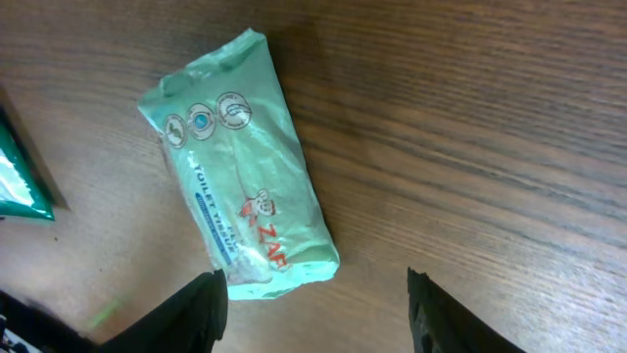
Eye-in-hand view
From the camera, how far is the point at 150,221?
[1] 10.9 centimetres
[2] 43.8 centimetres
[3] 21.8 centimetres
3
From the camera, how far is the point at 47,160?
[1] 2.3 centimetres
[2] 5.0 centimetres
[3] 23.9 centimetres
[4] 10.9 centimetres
3
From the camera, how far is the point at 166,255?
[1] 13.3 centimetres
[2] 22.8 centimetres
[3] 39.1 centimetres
2
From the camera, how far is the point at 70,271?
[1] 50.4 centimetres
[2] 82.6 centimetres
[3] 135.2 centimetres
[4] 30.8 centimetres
4
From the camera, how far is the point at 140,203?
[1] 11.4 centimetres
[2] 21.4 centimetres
2
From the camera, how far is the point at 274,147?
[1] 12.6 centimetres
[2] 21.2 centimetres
1
